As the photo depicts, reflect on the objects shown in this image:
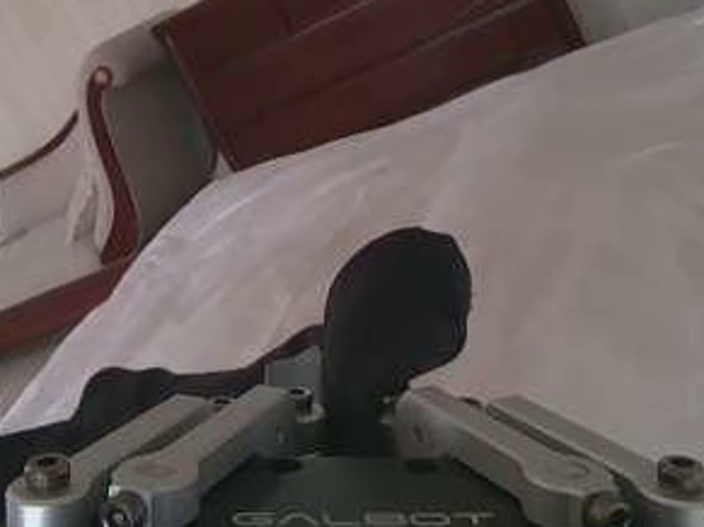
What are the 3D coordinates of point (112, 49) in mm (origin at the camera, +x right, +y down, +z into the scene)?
(-710, -633, 2714)

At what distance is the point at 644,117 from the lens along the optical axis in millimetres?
863

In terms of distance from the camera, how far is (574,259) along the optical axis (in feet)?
2.183

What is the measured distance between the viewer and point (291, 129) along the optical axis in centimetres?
292.5

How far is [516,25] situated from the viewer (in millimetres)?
2660

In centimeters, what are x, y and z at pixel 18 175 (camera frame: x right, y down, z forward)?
(-130.7, -34.3, 360.4)

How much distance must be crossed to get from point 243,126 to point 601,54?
192.1 centimetres

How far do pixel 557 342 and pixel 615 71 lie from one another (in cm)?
55.9

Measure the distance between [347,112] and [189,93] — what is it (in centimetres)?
53.1

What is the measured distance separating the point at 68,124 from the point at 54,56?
26.4 cm

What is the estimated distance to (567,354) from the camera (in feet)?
1.855

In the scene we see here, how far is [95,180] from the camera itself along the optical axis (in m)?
2.889

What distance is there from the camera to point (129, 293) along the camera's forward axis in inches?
45.87

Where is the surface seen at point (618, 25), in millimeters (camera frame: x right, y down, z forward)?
(855, -770, 3046)

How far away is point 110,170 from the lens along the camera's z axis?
9.168ft

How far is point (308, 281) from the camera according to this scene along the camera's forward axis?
85.7cm
